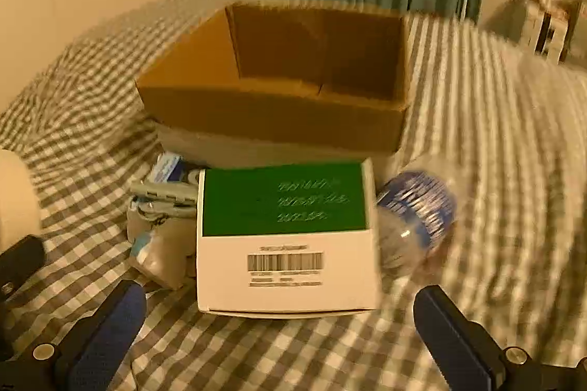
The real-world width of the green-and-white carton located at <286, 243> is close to 88 mm.
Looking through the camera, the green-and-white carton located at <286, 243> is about 150 mm away.
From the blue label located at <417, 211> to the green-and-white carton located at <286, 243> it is 105 mm.
